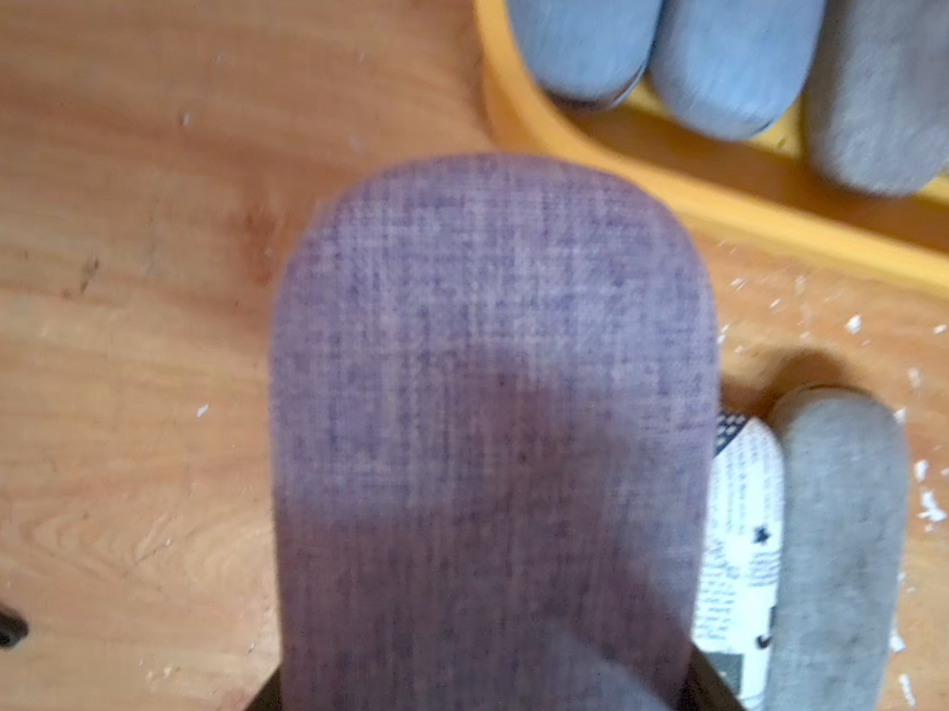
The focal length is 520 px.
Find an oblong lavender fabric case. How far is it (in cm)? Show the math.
Location: (496, 387)
Edge pixels: (274, 504), (705, 504)
Size in the image = 705 - 274 = 431 px
True size ~ 5.8 cm
Distance from the camera = focal length * true size / size in the image = 520 * 5.8 / 431 = 7.0 cm
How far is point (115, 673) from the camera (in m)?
0.197
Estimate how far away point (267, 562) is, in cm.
20.5
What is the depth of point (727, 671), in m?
0.203
